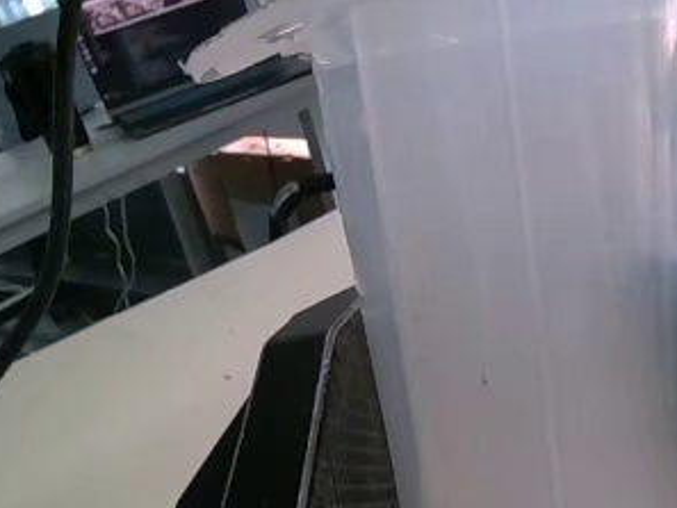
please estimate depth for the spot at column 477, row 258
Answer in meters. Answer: 0.078
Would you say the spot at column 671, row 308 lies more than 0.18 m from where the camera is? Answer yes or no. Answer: No.
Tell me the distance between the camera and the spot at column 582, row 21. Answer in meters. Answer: 0.072
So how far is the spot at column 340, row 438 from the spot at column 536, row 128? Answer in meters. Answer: 0.031
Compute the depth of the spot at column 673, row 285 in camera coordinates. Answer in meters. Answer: 0.079
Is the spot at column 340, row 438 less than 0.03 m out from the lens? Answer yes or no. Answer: No.
